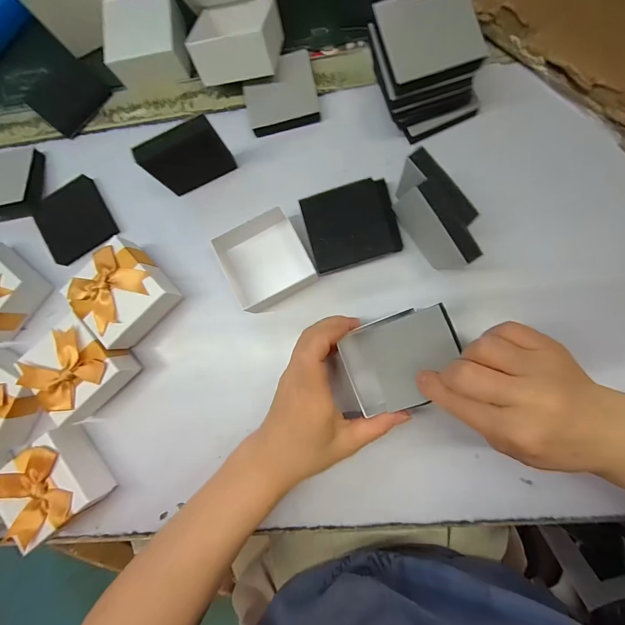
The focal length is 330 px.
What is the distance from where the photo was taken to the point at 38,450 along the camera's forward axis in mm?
277

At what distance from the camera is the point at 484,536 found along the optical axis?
32.1cm

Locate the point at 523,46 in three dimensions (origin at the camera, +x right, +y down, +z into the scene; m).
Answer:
(0.183, -0.231, 0.276)

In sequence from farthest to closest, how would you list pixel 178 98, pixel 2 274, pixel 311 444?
pixel 178 98 → pixel 2 274 → pixel 311 444

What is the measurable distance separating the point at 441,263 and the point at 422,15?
0.178m

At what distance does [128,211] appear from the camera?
32.8 cm

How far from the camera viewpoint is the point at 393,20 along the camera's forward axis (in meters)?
0.229

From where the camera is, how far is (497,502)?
265mm

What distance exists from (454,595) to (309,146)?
1.251ft

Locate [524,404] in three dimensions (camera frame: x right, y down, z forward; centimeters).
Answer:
(11.7, 5.0, 17.8)

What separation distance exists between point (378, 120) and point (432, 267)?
0.147 m

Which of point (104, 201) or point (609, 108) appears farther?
point (104, 201)

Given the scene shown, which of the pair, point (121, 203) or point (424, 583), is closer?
point (424, 583)

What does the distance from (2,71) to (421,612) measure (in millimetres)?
624

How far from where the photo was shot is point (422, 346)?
237mm

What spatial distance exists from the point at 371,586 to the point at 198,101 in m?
0.442

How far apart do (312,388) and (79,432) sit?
0.771 ft

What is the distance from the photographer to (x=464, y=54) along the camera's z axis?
22.7 centimetres

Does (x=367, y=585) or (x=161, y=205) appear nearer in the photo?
(x=367, y=585)

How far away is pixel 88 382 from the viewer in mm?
284

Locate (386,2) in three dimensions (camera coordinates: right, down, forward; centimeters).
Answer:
(5.3, -22.0, 22.9)

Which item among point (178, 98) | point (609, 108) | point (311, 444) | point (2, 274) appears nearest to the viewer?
point (311, 444)

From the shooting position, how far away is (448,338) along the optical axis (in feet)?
0.748
